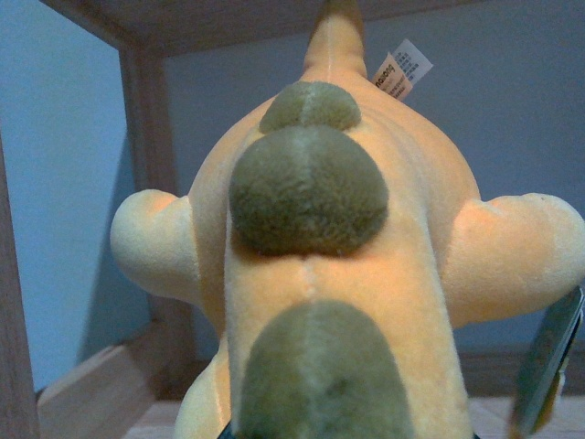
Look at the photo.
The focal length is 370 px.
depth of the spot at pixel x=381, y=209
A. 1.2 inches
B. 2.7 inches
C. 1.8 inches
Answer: B. 2.7 inches
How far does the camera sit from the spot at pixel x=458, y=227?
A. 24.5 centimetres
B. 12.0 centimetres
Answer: B. 12.0 centimetres
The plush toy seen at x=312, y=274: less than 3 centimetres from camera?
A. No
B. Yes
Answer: A. No
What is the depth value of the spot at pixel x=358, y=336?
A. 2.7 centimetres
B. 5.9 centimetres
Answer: B. 5.9 centimetres
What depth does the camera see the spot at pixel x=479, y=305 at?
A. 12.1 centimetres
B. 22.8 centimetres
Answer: A. 12.1 centimetres
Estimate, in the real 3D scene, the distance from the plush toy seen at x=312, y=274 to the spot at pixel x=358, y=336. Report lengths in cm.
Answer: 1.3 centimetres
